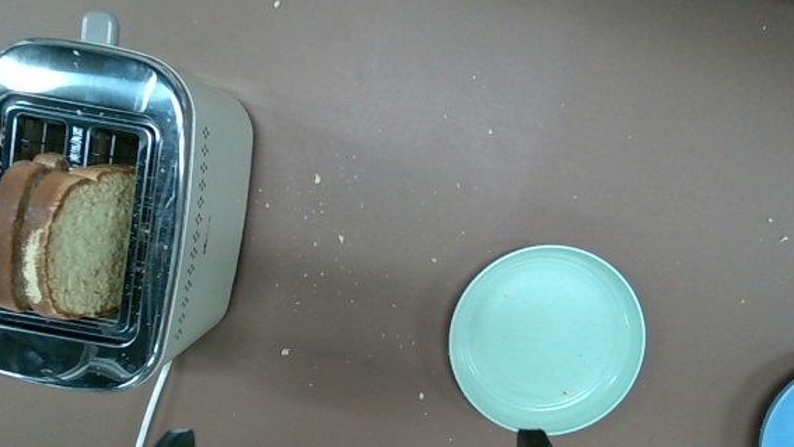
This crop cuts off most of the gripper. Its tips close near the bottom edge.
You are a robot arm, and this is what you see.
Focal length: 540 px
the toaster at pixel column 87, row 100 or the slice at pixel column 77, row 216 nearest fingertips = The slice.
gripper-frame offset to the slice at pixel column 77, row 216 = 196 mm to the left, then 58 mm up, then 195 mm forward.
